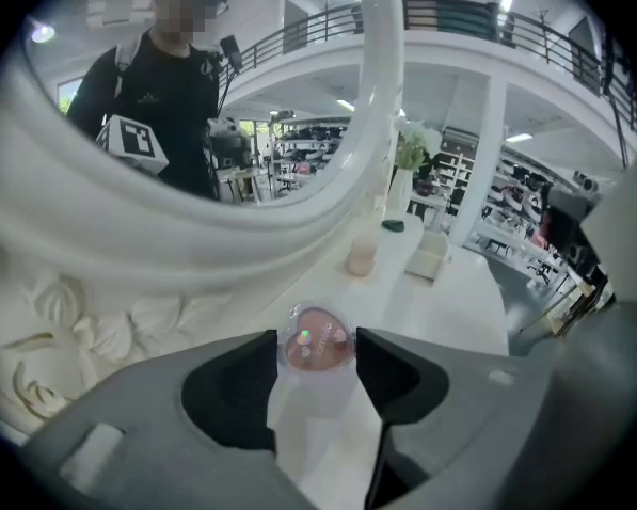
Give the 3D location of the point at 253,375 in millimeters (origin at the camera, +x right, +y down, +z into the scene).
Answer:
(-31, 57, 64)

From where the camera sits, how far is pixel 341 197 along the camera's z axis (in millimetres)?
199

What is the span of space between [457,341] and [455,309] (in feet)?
0.25

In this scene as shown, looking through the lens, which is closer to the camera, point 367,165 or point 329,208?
point 329,208

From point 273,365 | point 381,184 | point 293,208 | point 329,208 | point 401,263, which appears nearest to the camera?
point 273,365

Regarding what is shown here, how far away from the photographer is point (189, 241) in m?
0.08

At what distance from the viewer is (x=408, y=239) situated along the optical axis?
1.029 ft

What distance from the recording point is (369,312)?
17.5cm

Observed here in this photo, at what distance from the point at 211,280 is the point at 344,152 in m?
0.27

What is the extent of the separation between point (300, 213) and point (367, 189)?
0.675 ft

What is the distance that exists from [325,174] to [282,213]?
139mm

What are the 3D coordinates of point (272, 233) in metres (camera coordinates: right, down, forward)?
(-0.036, -0.017, 0.123)

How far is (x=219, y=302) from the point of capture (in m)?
0.12

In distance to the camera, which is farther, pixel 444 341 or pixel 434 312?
pixel 434 312

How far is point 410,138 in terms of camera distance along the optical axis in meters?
0.32

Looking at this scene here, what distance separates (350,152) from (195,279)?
0.28 meters

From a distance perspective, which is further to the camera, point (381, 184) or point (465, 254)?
point (465, 254)

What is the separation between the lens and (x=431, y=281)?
326 millimetres

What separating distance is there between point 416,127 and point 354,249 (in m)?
0.38

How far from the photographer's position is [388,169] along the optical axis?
371mm

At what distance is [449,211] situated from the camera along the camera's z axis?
8.272ft

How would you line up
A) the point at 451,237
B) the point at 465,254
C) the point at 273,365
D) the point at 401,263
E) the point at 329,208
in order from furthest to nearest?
the point at 451,237, the point at 465,254, the point at 401,263, the point at 329,208, the point at 273,365

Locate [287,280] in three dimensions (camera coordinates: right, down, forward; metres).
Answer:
(-0.036, 0.029, 0.183)
